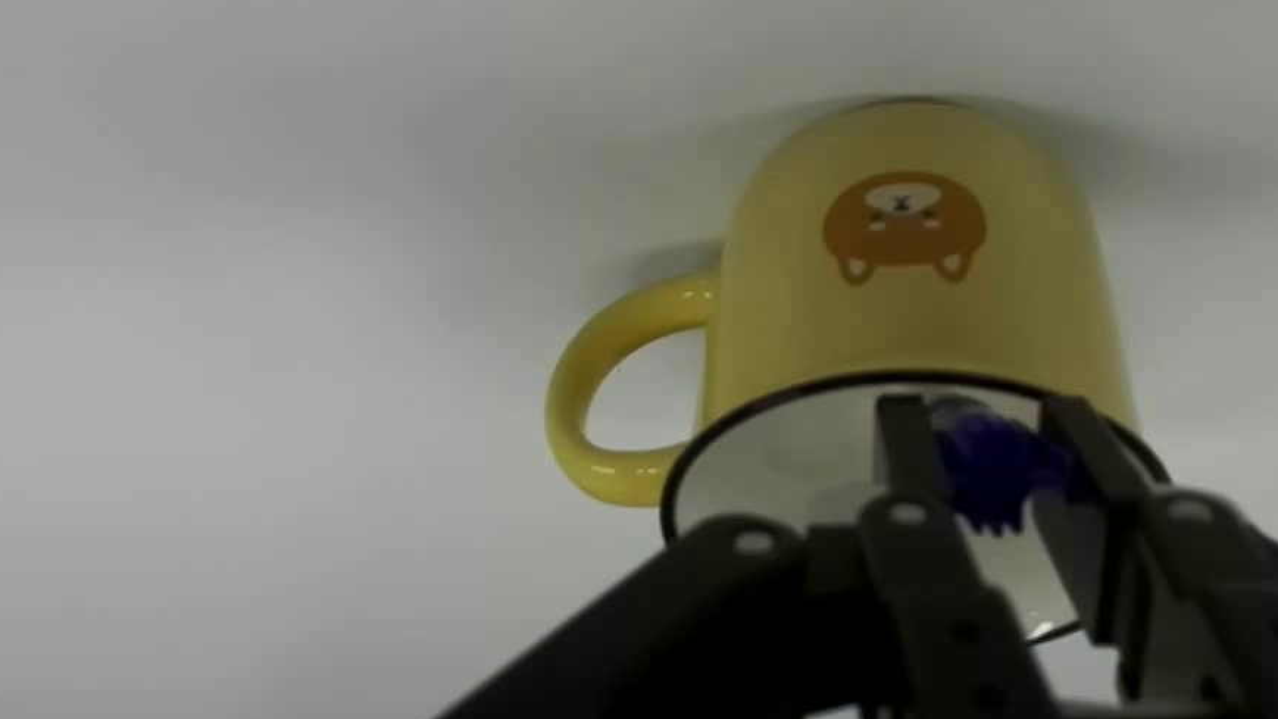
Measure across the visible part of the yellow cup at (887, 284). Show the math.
True size ≈ 12.1 cm
Opposite edges: (575, 335), (1098, 250)
Size in the image = √((1098 − 575)² + (335 − 250)²) = 530 px
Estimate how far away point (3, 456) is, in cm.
36.0
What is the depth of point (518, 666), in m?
0.100
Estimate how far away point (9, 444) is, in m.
0.355
